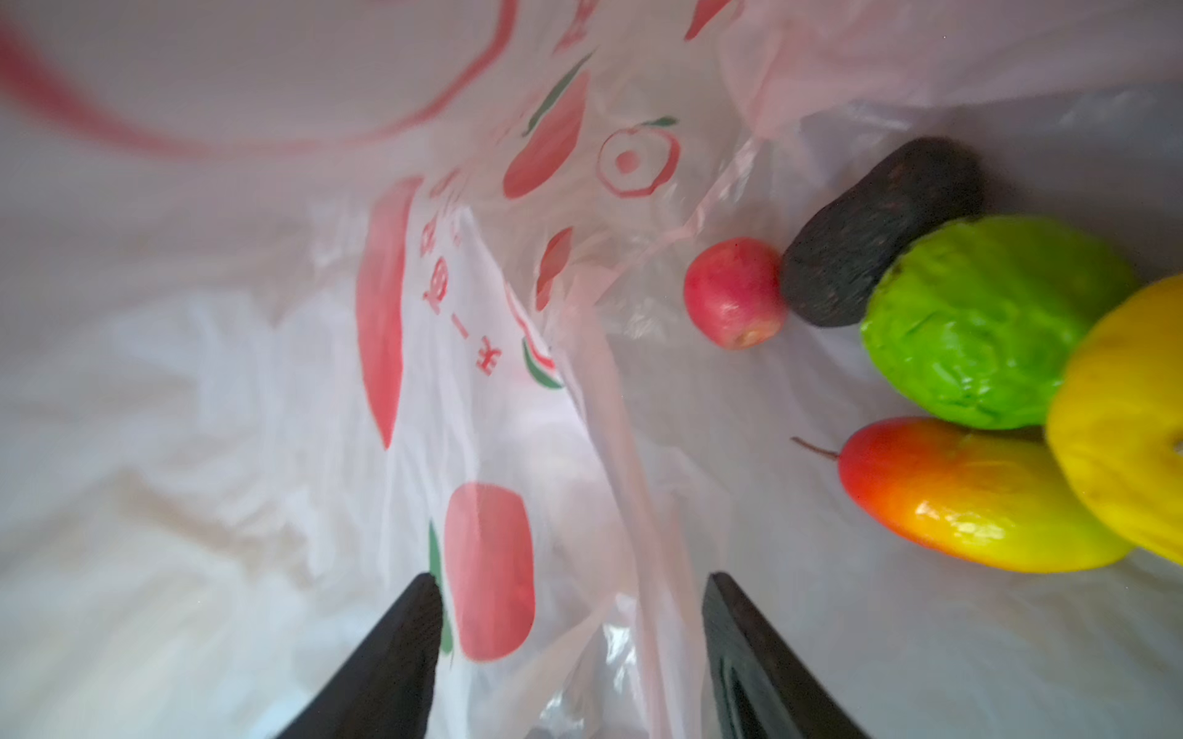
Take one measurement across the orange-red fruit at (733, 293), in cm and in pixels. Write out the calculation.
Physical span ≈ 5.9 cm
Endpoints: (725, 241), (743, 347)
Span in pixels = √((743 − 725)² + (347 − 241)²) = 108 px
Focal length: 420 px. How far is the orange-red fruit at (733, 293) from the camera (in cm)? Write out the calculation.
Distance from the camera = focal length × physical span / span in pixels = 420 × 5.9 / 108 = 22.9 cm
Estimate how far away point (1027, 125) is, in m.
0.15
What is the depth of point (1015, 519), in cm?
13.5
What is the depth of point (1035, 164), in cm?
15.2
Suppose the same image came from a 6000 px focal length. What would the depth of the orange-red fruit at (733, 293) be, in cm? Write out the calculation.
Distance from the camera = focal length × physical span / span in pixels = 6000 × 5.9 / 108 = 327.8 cm
